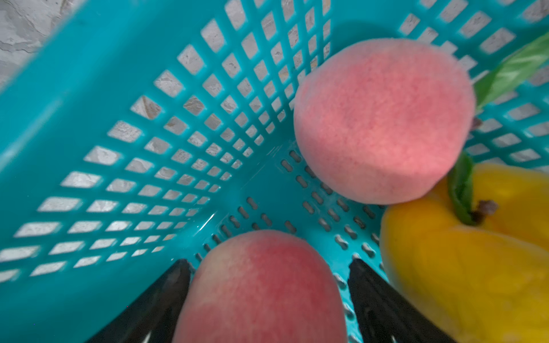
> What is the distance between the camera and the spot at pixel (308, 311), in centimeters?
6.5
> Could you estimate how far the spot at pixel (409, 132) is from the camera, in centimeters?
6.6
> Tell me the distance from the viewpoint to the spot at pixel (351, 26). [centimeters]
10.4
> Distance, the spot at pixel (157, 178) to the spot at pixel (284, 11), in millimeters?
86
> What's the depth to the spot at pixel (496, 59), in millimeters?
81
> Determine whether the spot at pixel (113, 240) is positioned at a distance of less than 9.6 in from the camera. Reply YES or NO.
YES
